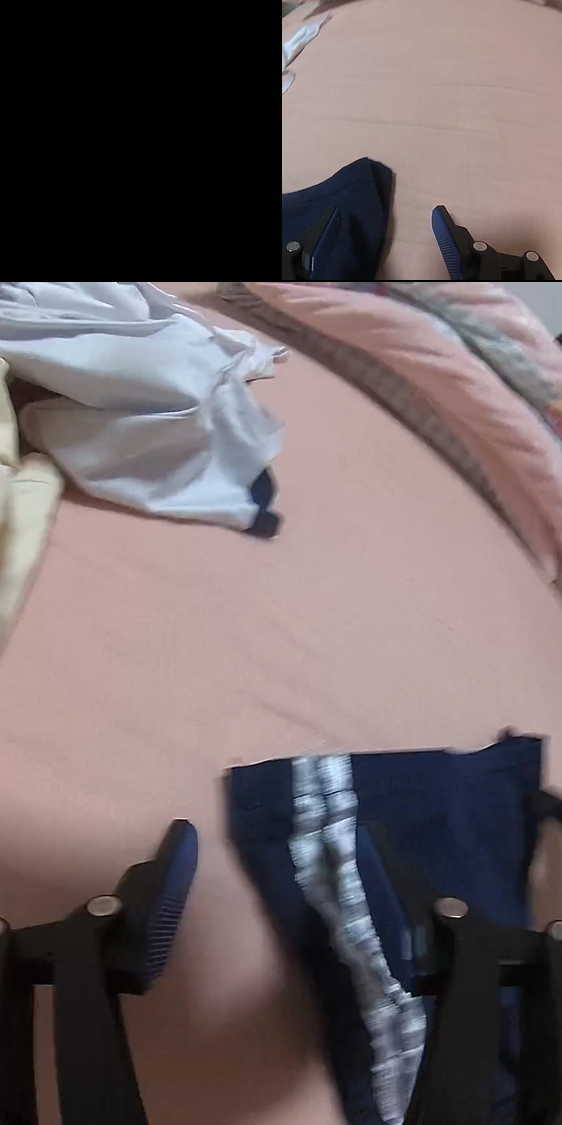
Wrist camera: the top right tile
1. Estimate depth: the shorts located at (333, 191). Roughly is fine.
14 cm
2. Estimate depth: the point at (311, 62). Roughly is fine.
29 cm
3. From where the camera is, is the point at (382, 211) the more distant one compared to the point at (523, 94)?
no
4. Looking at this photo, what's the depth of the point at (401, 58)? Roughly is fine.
24 cm
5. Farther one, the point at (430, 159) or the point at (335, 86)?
the point at (335, 86)
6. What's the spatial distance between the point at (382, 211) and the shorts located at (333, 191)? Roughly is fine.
5 cm
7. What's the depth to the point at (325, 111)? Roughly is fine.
21 cm
